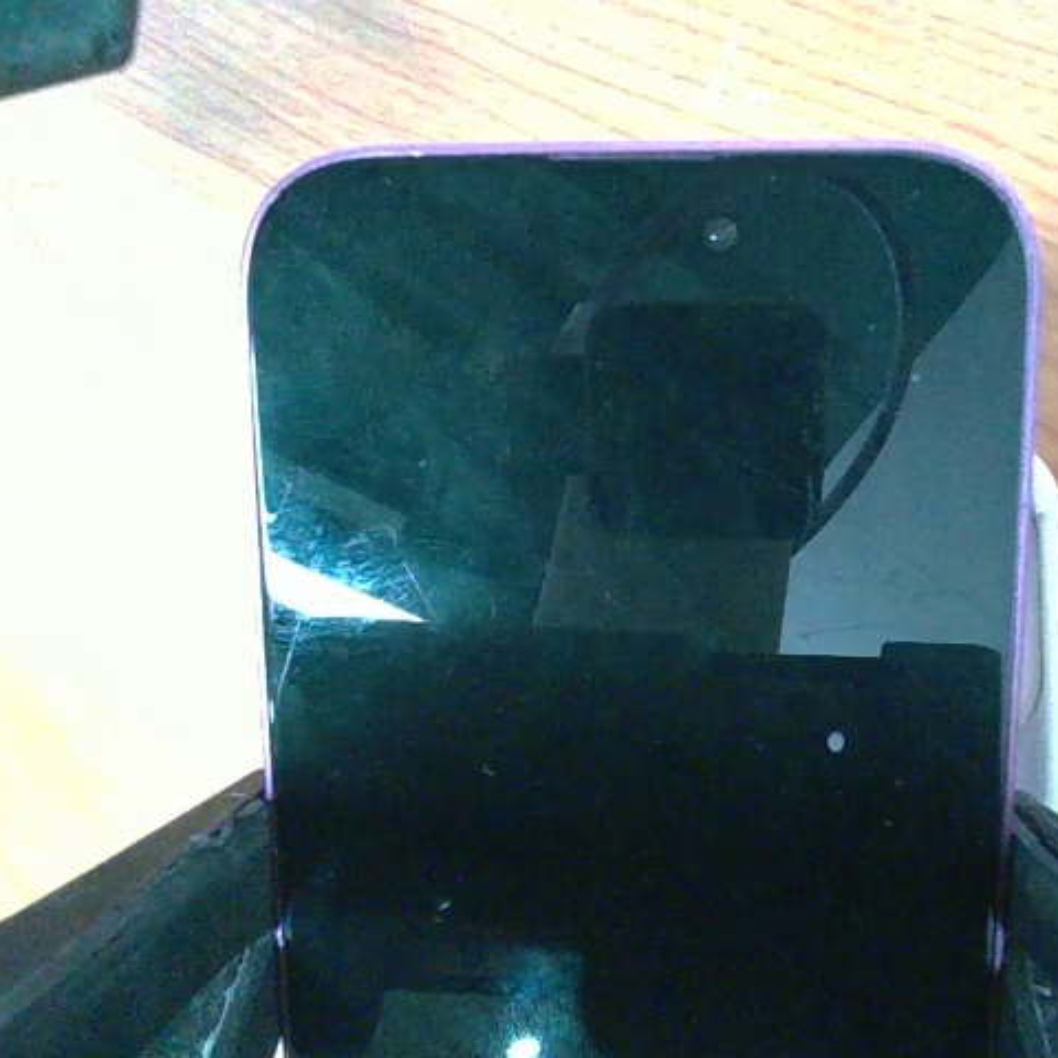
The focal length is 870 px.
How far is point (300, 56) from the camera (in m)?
0.202
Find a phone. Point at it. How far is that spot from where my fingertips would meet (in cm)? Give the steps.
Where the fingertips would meet: pixel (642, 818), depth ~ 9.6 cm
Phone: pixel (646, 435), depth ~ 7.6 cm
Ahead = object depth - fingertip depth = 7.6 - 9.6 = -2.0 cm
Right of the fingertips ~ 0.0 cm
Down from the fingertips ~ -4.0 cm
Straight-line distance = sqrt(ahead**2 + right**2 + down**2) = sqrt((-2.0)**2 + 0.0**2 + (-4.0)**2) = 4.5 cm
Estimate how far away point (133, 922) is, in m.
0.063
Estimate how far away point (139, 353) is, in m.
0.199
